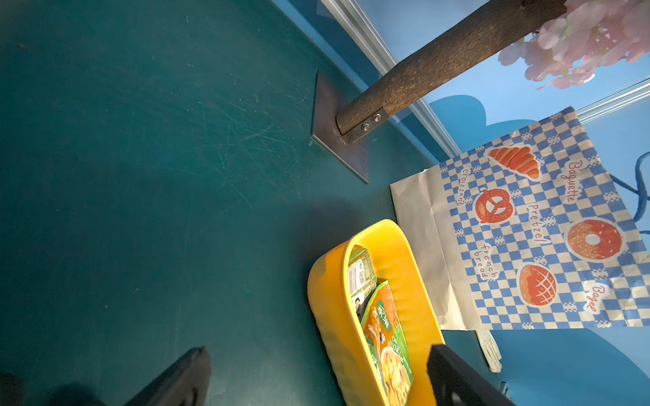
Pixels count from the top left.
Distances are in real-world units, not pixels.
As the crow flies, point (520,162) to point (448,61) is 0.179 m.
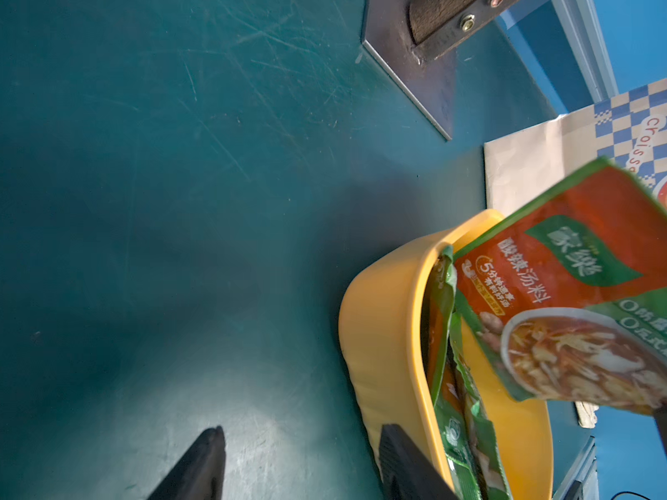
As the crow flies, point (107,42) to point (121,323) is 0.106 m.
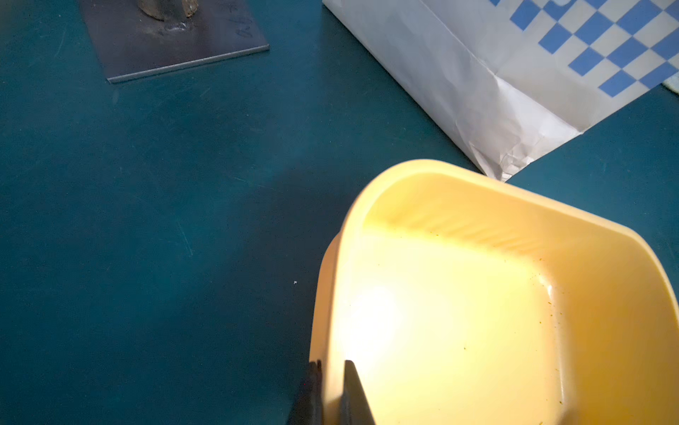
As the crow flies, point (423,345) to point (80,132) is 0.281 m.
